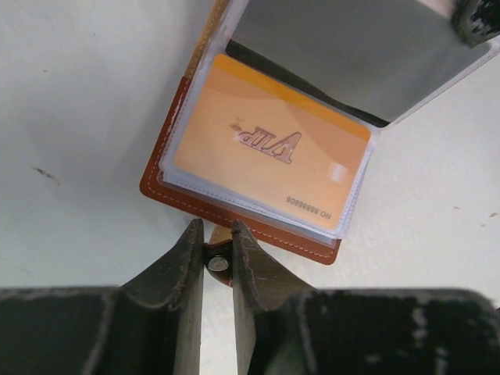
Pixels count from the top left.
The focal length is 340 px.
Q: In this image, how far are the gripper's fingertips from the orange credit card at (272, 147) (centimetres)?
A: Roughly 4.4cm
